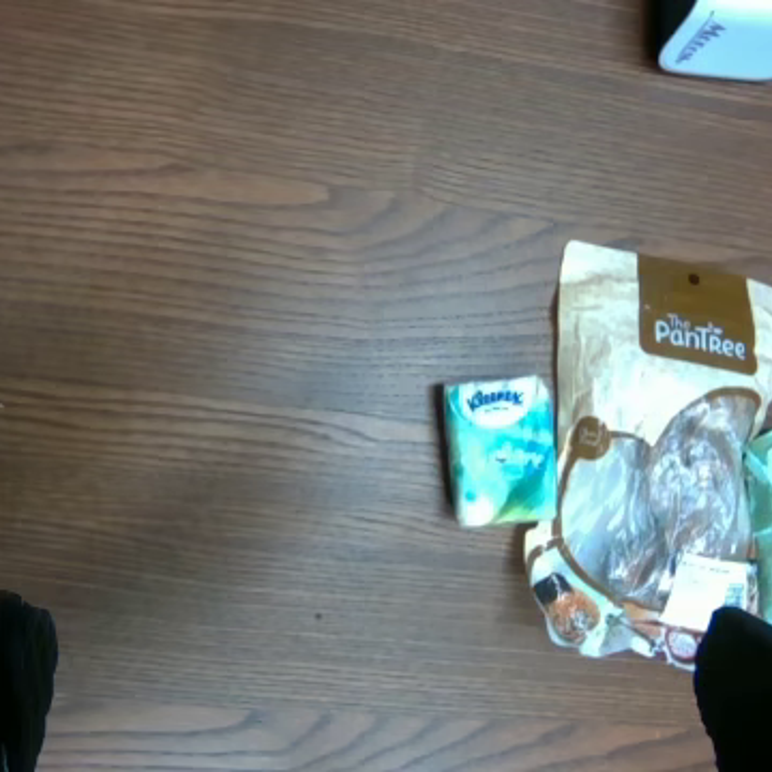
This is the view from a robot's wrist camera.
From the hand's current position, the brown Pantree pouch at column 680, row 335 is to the right.
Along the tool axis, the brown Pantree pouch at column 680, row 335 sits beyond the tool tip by 285 millimeters.
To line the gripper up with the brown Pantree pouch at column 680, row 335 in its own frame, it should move 171 millimeters right and 70 millimeters down.
